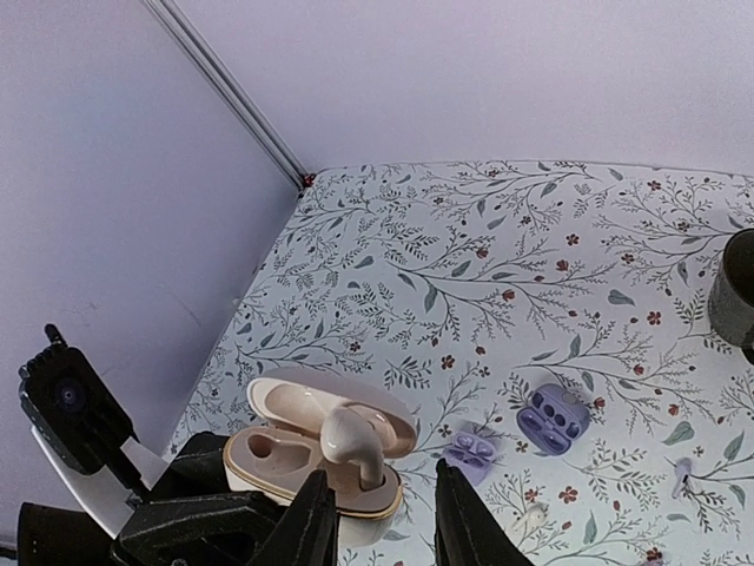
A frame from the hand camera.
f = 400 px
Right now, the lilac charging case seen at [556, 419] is 0.298 metres from the gripper tips.
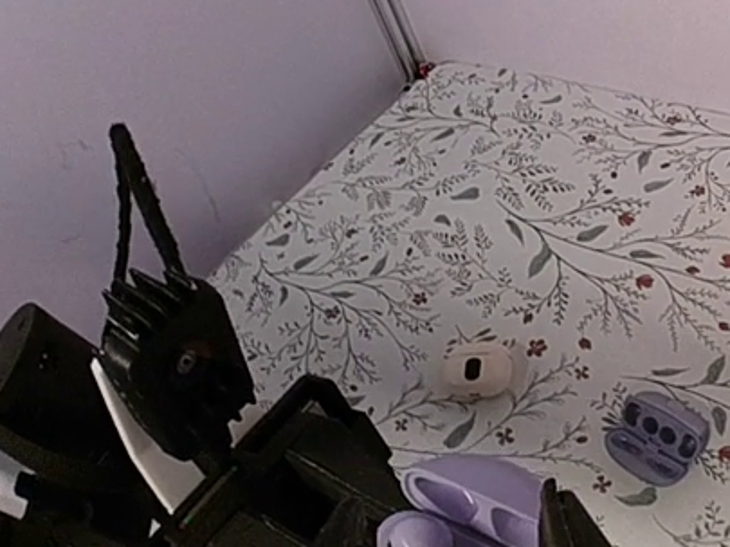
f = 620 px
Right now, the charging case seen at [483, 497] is 0.046 metres from the gripper tips.
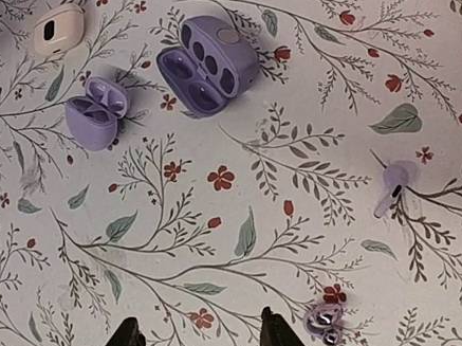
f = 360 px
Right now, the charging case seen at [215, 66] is 0.164 metres from the gripper tips.
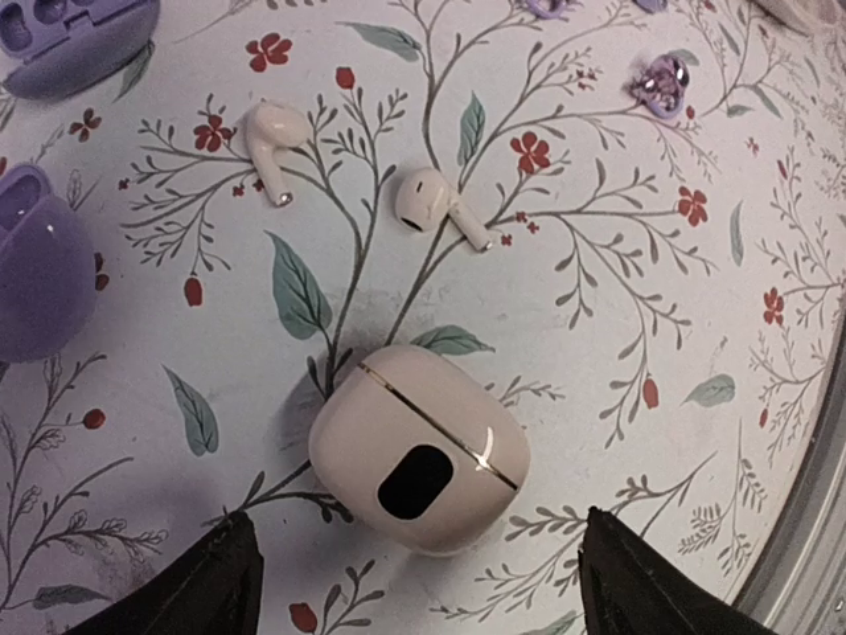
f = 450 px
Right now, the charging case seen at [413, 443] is 0.023 metres from the gripper tips.
